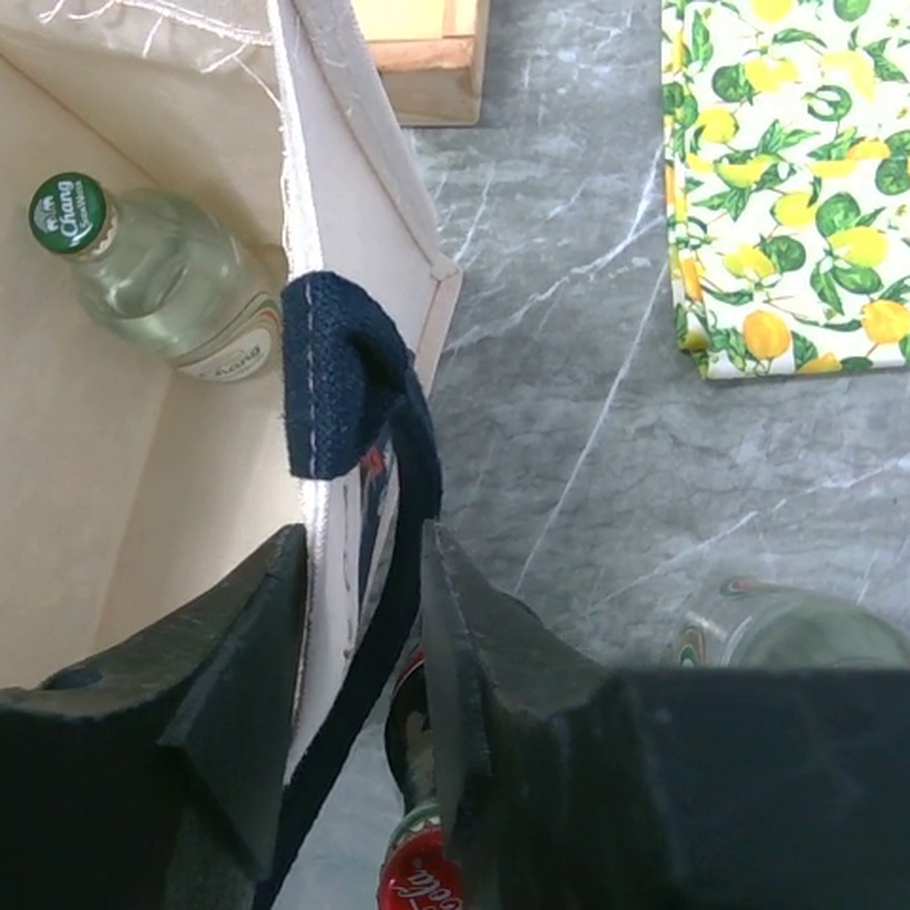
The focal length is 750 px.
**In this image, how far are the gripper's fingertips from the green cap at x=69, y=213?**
16.1cm, roughly.

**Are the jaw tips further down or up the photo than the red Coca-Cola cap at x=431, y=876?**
The jaw tips are further up in the photo.

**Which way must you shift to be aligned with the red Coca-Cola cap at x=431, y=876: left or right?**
Easy: right.

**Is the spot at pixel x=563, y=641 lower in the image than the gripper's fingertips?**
Yes.

